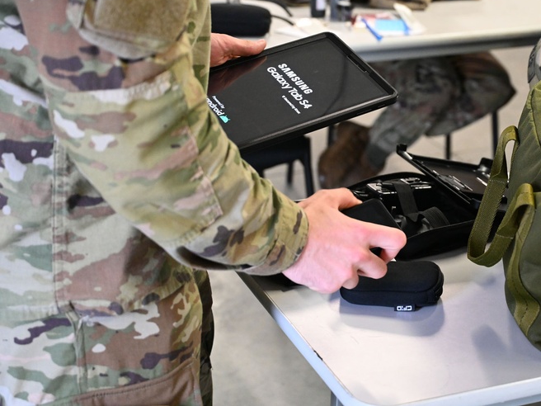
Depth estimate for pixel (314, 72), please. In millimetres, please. 1769
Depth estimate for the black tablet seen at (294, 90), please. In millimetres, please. 1735
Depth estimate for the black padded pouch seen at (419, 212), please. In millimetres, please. 1822
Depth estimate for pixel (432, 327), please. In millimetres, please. 1670
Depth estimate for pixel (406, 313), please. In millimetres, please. 1686
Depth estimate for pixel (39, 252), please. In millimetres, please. 1489
